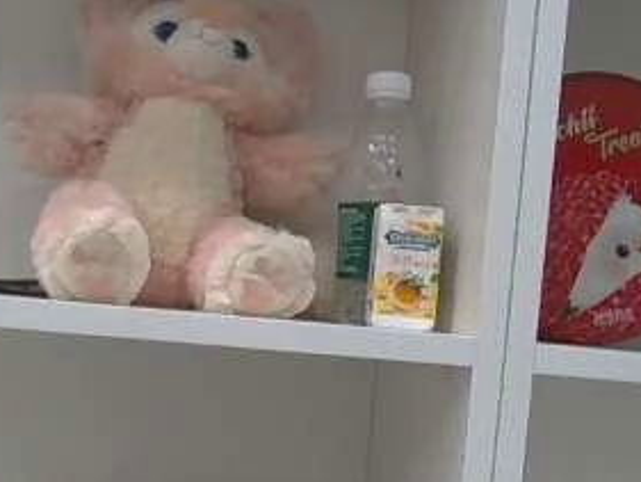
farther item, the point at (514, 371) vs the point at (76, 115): the point at (76, 115)
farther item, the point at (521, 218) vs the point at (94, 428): the point at (94, 428)
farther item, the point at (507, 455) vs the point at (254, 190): the point at (254, 190)
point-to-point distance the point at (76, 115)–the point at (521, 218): 12.2 in
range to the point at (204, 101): 25.6 in
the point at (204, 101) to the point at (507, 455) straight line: 12.7 in
